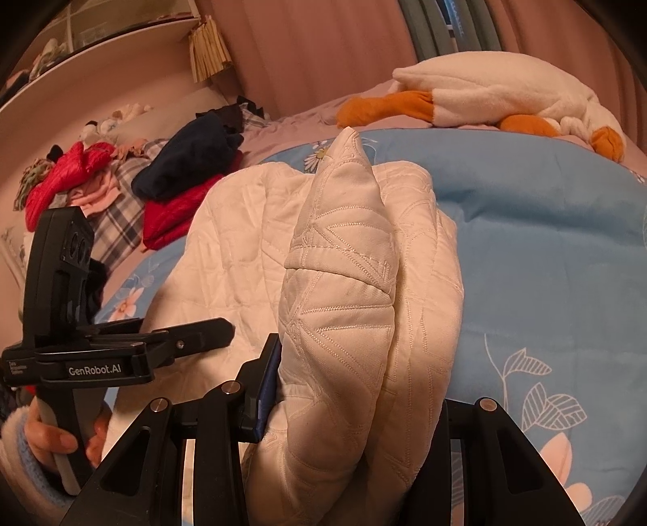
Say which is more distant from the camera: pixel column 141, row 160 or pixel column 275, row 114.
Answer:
Pixel column 275, row 114.
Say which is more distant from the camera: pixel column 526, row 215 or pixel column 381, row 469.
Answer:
Pixel column 526, row 215.
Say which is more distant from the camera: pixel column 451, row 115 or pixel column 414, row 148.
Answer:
Pixel column 451, row 115.
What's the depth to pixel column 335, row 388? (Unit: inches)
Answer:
~2.5 inches.
